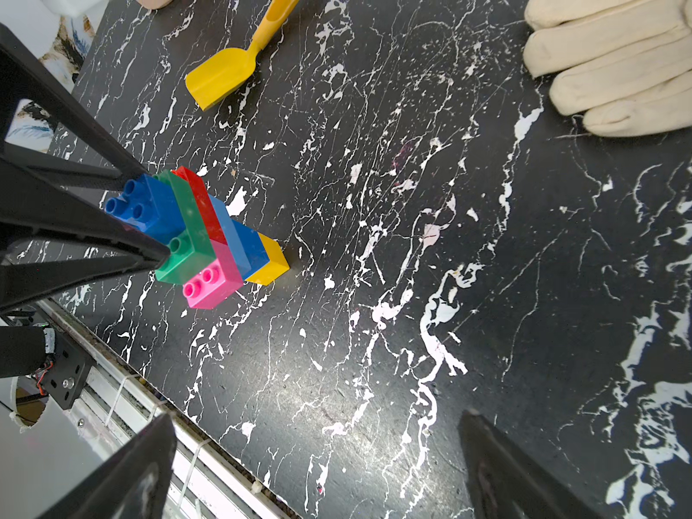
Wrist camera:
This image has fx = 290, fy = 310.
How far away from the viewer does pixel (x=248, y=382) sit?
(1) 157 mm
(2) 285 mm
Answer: 2
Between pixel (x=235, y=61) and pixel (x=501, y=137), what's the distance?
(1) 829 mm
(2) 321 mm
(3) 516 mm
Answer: 2
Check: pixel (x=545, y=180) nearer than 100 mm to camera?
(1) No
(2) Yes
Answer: 1
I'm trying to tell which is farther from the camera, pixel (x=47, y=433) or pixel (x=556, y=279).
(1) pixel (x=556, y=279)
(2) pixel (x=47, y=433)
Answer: 2
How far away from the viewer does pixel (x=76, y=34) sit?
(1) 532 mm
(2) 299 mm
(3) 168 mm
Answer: 1
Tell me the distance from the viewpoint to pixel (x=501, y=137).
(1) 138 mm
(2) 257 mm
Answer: 2
